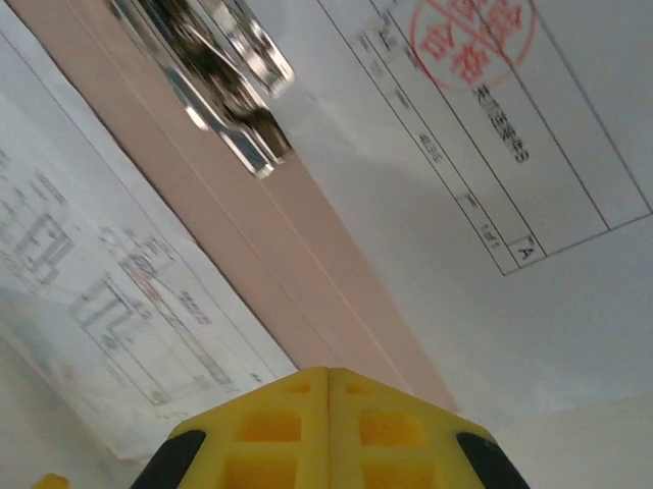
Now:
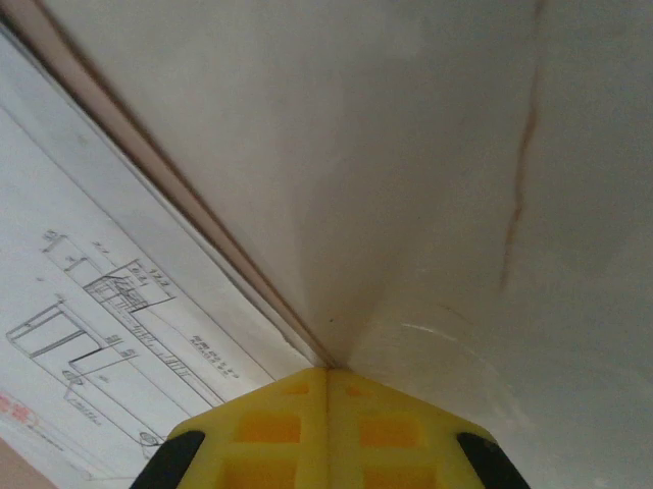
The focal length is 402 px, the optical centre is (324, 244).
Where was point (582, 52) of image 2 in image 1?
out of view
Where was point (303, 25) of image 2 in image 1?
out of view
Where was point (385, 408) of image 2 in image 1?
on the gripper
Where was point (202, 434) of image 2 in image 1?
on the gripper
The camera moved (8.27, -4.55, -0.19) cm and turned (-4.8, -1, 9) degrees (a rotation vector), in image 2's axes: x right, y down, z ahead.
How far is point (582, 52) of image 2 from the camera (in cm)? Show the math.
In image 1: out of view, so can't triangulate
Estimated depth: about 4.3 cm
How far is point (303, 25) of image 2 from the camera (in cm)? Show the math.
In image 1: out of view, so can't triangulate
Estimated depth: about 5.1 cm
